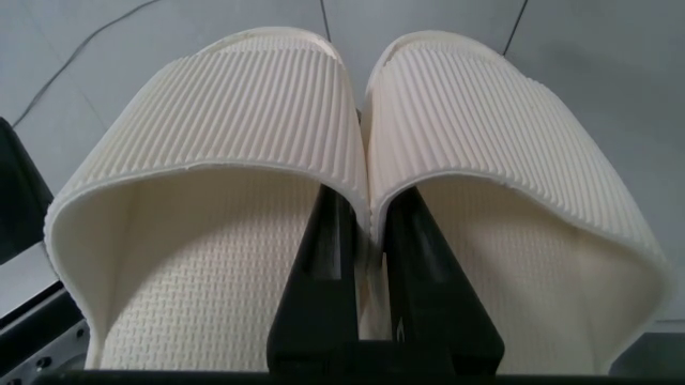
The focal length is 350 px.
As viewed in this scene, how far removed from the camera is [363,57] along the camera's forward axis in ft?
1.653
